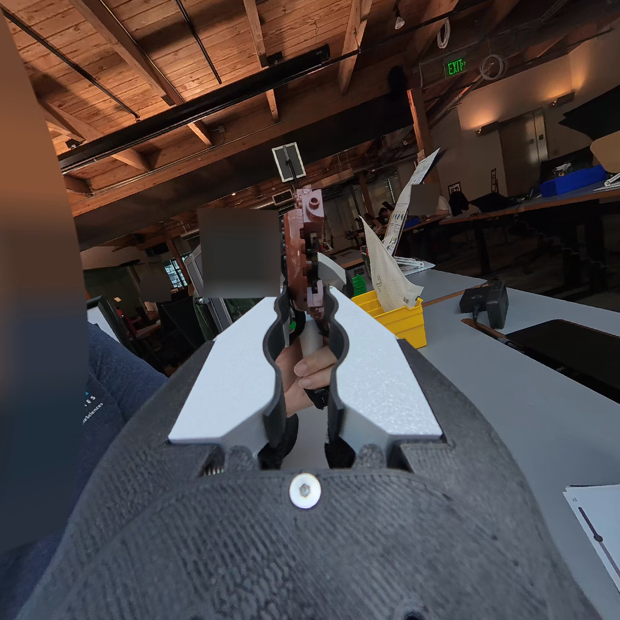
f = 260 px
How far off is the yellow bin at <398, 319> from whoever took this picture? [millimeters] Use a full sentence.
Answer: From the lens, the yellow bin at <398, 319> is about 520 mm away.
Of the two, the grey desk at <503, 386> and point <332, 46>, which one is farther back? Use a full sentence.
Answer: As for the grey desk at <503, 386> and point <332, 46>, the farther away is point <332, 46>.
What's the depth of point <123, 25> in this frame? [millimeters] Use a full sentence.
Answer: Point <123, 25> is at a depth of 2436 mm.
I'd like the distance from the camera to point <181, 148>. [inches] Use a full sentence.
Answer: Seen from the camera, point <181, 148> lies at a depth of 184.1 in.
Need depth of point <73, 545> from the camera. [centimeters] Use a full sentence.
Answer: The camera sees point <73, 545> at a depth of 4.6 cm.
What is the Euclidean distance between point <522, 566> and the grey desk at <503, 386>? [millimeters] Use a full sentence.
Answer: Between point <522, 566> and the grey desk at <503, 386>, the distance is 413 mm.
